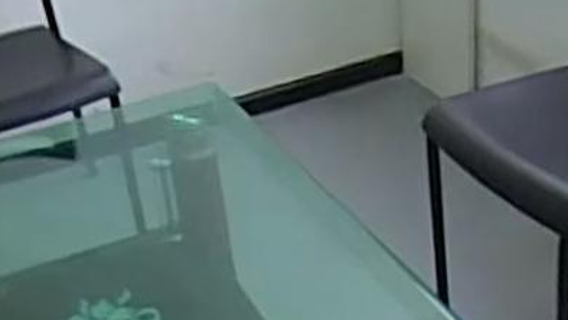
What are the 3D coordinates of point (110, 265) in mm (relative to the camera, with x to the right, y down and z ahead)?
(-296, 180, 1664)

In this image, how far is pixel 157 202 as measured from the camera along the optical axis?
64.99 inches

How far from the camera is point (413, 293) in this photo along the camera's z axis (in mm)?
1617

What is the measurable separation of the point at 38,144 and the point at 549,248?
126.4 centimetres

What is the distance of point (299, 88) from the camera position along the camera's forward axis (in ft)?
8.49

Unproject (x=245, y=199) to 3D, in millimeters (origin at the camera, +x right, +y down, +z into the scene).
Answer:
(-64, 67, 1641)

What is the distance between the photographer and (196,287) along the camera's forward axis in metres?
1.67

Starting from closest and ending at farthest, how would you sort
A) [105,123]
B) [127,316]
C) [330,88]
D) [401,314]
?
1. [127,316]
2. [401,314]
3. [105,123]
4. [330,88]

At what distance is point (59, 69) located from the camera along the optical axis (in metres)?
2.03

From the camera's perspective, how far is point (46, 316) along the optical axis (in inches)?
67.51

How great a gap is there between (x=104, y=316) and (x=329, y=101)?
4.384 ft

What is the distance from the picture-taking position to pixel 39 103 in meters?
1.94

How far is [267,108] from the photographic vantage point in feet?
8.61

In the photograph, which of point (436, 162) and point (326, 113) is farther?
point (326, 113)

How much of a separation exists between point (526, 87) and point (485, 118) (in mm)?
159

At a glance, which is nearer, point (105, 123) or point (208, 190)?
point (208, 190)

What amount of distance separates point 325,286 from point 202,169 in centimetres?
28.5

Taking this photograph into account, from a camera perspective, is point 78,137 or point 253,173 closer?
point 253,173

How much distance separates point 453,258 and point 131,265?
2.155ft

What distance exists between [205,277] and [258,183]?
0.19 metres

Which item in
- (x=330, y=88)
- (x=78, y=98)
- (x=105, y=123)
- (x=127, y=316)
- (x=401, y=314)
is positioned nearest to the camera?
(x=127, y=316)

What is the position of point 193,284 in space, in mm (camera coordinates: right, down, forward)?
(-154, 213, 1668)

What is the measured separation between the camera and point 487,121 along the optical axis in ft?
5.14
